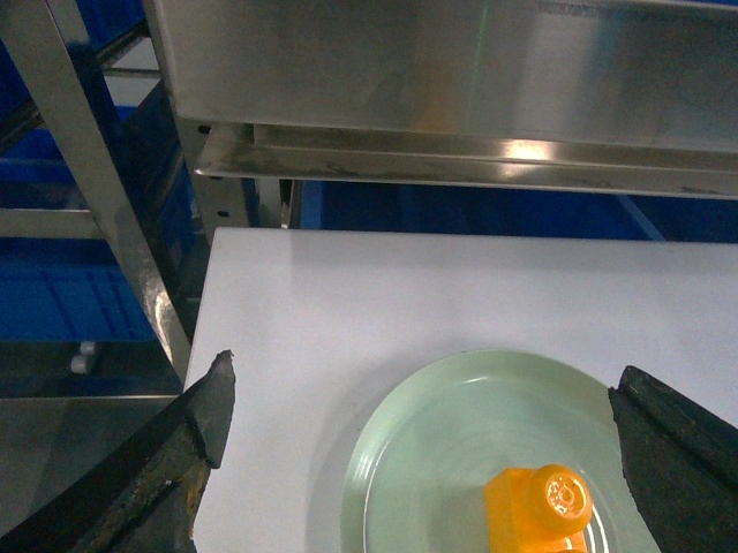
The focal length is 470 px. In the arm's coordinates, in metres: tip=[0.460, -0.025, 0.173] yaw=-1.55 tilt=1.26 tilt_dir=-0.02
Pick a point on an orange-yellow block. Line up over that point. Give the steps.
Orange-yellow block: pixel (539, 509)
Where the gripper would land: (371, 550)
Error right in the picture: about 0.063 m
Error up in the picture: about 0.004 m
Picture right, in the arm's axes = (cos(yaw), sin(yaw)) = (cos(-1.55), sin(-1.55)) = (0.021, -1.000)
Picture up, in the arm's axes = (-sin(yaw), cos(yaw)) = (1.000, 0.021)
Move = error right * picture right + error up * picture up = 0.063 * (0.021, -1.000) + 0.004 * (1.000, 0.021) = (0.005, -0.063) m
Target = tip + move = (0.460, -0.025) + (0.005, -0.063) = (0.465, -0.088) m
Distance to move = sqrt(0.005^2 + (-0.063)^2) = 0.063 m
Lined up before moving (within 0.02 m)? 0.063 >= 0.02, so no
